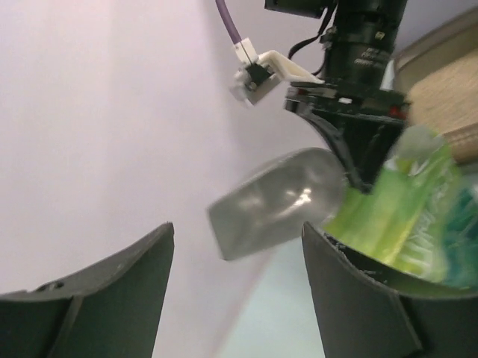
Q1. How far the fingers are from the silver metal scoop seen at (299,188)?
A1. 3.9 inches.

